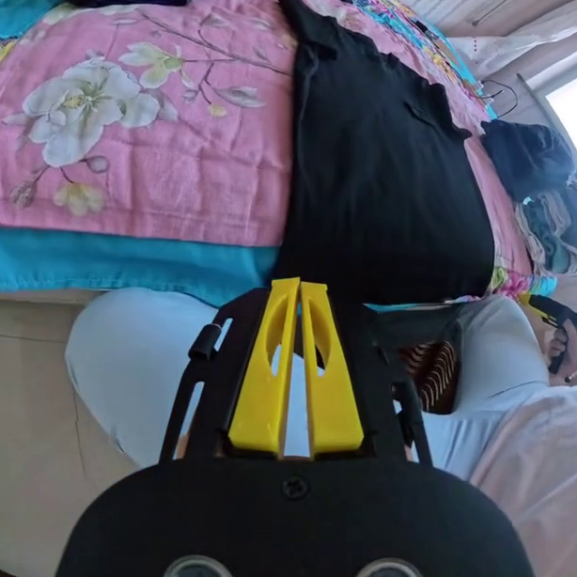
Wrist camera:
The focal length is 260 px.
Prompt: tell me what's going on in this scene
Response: a black short-sleeved top is laid out on a bed with pink floral bedding, and a gripper with yellow jaws is pointed toward it. someone in light-colored pants is sitting at the edge of the bed, and more clothes are piled off to the right.

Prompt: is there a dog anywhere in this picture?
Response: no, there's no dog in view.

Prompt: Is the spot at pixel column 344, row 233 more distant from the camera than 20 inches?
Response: no

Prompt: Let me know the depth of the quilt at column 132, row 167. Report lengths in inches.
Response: Depth: 7.6 inches.

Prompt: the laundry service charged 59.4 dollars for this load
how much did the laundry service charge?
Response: 59.4 dollars

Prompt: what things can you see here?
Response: a black top, pink floral bedding, a blue sheet, some piled clothes, hangers, a person's legs and hand, and a gripper with yellow jaws.

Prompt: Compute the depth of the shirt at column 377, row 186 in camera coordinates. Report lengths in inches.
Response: 12.7 inches, roughly.

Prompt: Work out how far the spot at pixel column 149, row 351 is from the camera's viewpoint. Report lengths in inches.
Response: That's 8.0 inches.

